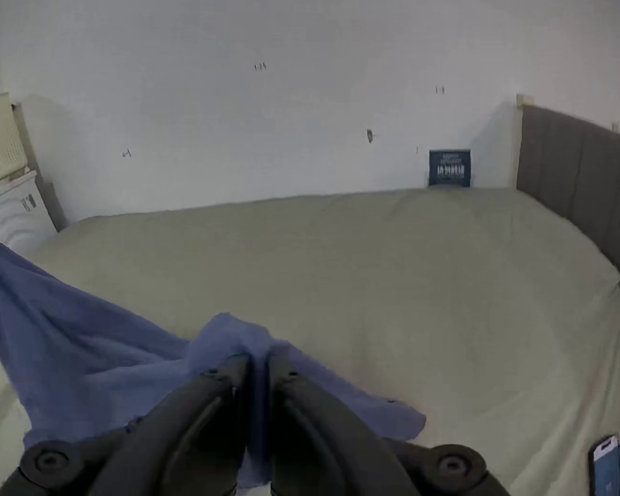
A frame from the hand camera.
<question>How much larger is the depth of pixel column 261, row 251 than that of pixel column 494, row 293?</question>
<answer>206 mm.</answer>
<question>Estimate depth: pixel column 478, row 251.</question>
<answer>536 mm.</answer>
<question>What's the 3D distance pixel column 261, row 251 to pixel column 494, row 293?</question>
<answer>508 mm.</answer>
<question>distance camera pixel column 170, row 160</question>
<answer>926 mm.</answer>
<question>Please estimate how far pixel column 170, row 160 lies from pixel column 265, row 136.</question>
<answer>399 mm.</answer>
<question>Camera-to-pixel column 323, row 130 range?</question>
<answer>870 mm.</answer>
